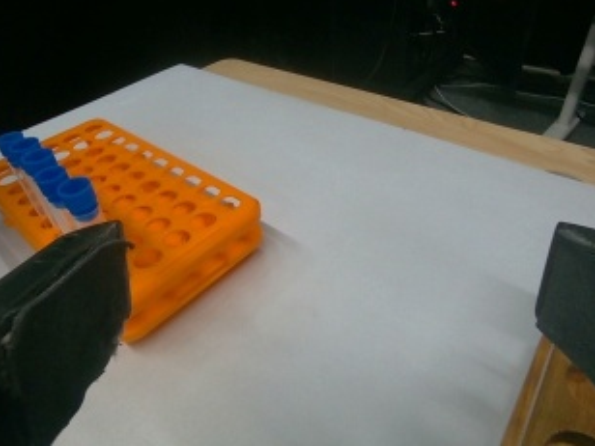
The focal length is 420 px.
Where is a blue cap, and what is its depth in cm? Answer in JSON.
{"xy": [74, 190], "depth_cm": 20.7}
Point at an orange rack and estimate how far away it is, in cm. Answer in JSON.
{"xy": [188, 217], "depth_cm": 28.9}
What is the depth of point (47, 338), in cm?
6.2
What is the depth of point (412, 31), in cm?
160.1
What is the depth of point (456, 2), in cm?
189.0
